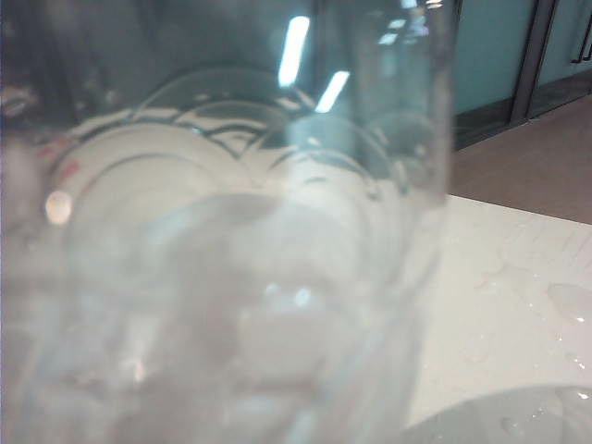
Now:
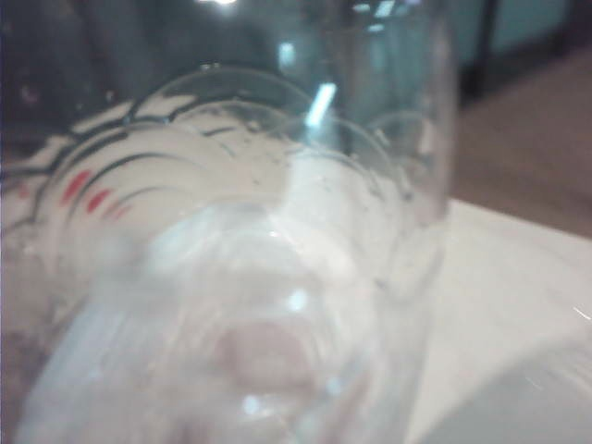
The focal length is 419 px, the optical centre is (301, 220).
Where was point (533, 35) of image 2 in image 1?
[479, 101]
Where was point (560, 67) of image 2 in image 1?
[504, 131]
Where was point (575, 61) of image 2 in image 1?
[518, 126]
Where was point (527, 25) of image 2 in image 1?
[473, 91]
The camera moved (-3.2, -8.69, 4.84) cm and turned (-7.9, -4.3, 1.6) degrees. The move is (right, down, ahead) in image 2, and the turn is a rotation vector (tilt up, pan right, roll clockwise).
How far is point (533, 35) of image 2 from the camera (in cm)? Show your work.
In image 1: (479, 101)
Lens distortion: small
Without the rotation = (479, 101) rotated by (7.9, 4.3, -1.6) degrees = (524, 24)
Disparity in y = 24 - 35 = -11 px
Pixels from centre = 24 - 220 = -196 px
Depth = (focal length * move down - pixels from centre * move ahead) / disparity = (419 * (-8.69) - (-196) * 4.84) / (-11) = (-3641.11 - (-948.64)) / (-11) = -2692.47 / (-11) = 244.8 cm
